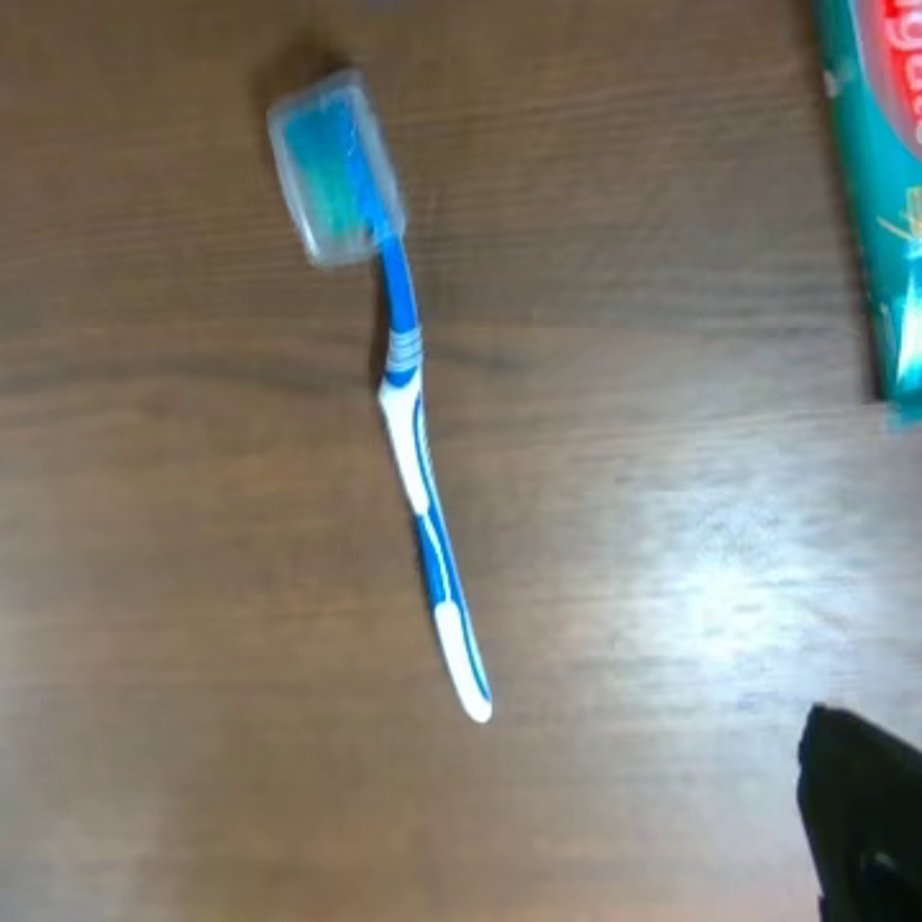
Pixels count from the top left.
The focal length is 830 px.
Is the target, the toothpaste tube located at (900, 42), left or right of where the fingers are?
right
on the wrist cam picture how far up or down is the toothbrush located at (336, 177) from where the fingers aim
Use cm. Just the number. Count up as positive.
5.1
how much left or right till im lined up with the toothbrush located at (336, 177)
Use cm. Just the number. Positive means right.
-0.6
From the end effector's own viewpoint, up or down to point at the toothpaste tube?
up
